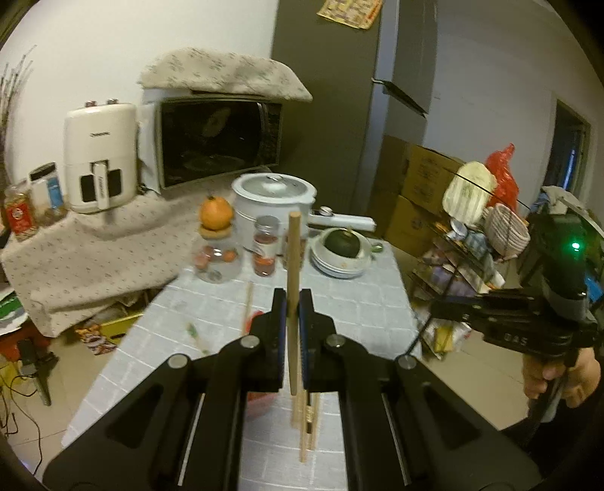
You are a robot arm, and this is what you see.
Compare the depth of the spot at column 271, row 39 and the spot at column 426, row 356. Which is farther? The more distant is the spot at column 271, row 39.
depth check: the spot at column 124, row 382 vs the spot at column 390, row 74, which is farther That's the spot at column 390, row 74.
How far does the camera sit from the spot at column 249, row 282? I'd say 55.7 cm.
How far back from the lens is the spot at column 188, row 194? It's about 65.7 cm away.
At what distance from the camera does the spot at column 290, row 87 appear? Roughly 66.5 cm.
